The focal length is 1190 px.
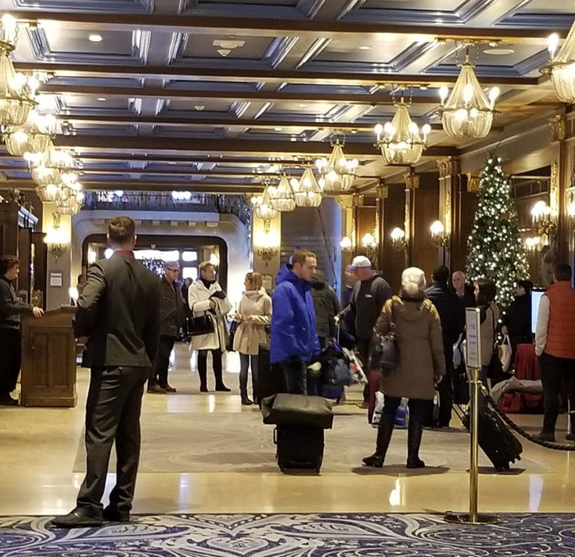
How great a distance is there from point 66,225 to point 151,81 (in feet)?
47.2

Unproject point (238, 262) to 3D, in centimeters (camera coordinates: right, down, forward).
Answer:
(-148, -48, 3549)

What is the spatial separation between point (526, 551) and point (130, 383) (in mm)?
2282

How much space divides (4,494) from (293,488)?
1.84 meters

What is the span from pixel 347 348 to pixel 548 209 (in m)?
4.41

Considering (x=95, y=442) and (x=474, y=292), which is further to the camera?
(x=474, y=292)

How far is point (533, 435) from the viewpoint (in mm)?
10705

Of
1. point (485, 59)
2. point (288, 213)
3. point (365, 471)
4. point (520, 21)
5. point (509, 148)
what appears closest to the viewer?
point (365, 471)

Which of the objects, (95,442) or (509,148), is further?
(509,148)

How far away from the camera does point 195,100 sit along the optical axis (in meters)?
15.9

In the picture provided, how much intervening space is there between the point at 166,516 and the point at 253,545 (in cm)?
86

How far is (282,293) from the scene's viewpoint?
9.23 metres

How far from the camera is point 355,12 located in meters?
10.7

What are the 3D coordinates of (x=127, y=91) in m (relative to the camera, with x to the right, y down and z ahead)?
(-2.01, -2.34, 14.83)

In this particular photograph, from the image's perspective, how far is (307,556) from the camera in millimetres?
5785

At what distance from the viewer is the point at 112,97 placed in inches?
606

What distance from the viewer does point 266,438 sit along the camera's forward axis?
1013cm

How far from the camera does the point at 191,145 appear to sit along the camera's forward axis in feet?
64.2

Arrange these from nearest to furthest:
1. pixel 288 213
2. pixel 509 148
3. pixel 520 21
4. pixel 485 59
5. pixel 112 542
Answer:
pixel 112 542 → pixel 520 21 → pixel 485 59 → pixel 509 148 → pixel 288 213

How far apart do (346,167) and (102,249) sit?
78.8 feet

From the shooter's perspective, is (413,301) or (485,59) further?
(485,59)

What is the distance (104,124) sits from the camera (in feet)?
59.8

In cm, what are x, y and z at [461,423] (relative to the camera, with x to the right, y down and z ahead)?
(169, 142, 1158)
